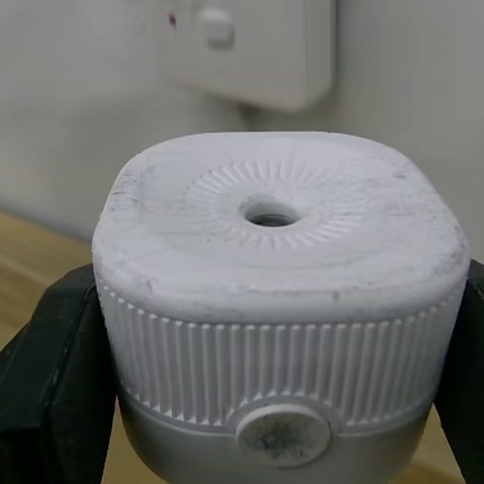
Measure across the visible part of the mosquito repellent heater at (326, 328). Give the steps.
Real size ~ 4.9 cm
Edges: (106, 328), (453, 328)
Size in the image = 453 - 106 = 347 px
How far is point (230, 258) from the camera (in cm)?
6.7
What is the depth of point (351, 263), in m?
0.066
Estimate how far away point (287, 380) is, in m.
0.066
